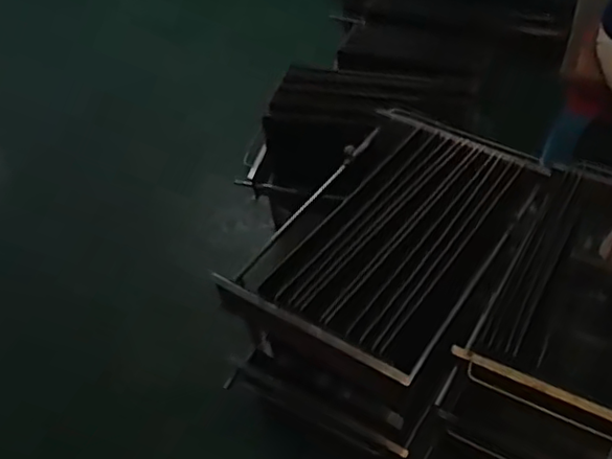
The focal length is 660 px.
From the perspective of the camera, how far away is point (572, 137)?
1746 mm

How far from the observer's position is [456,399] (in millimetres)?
1277

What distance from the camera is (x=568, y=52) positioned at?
96.70 inches

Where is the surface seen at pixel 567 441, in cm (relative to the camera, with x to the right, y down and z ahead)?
(49.5, 40.2, 119.2)

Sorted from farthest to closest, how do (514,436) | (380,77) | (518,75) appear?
(518,75) > (380,77) > (514,436)

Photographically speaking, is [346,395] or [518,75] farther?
[518,75]

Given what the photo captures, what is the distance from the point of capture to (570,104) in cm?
177.8

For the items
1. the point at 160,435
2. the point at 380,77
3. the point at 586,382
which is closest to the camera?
the point at 586,382

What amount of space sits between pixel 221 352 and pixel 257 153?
0.724m

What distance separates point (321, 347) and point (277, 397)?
0.762 ft

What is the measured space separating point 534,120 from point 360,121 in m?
0.922

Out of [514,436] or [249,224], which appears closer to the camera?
[514,436]

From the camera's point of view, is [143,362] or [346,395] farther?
[143,362]

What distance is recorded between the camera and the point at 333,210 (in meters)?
1.316

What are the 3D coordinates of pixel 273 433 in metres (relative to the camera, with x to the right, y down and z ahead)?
(-0.071, 0.449, 1.446)

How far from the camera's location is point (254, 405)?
1449mm

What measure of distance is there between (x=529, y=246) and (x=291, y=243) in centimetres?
45.7

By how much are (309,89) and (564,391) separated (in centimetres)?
125.6

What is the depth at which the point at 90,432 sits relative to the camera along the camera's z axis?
1.391 m

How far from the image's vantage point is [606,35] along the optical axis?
160.4cm

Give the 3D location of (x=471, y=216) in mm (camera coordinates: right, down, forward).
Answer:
(319, -24, 1265)

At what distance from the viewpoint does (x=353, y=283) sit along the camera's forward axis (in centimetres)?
117.7

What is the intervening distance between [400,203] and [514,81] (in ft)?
4.951
